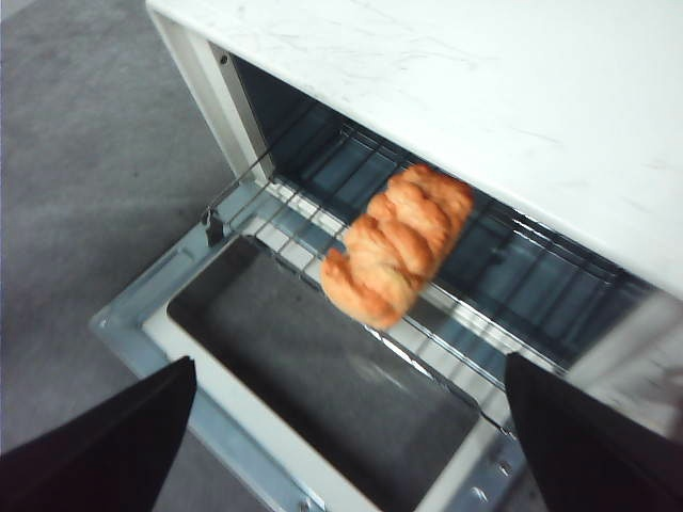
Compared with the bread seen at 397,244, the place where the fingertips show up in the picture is lower.
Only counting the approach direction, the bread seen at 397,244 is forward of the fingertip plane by 14.4 cm.
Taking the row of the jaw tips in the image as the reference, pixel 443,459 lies below it.
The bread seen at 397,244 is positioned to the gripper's right.
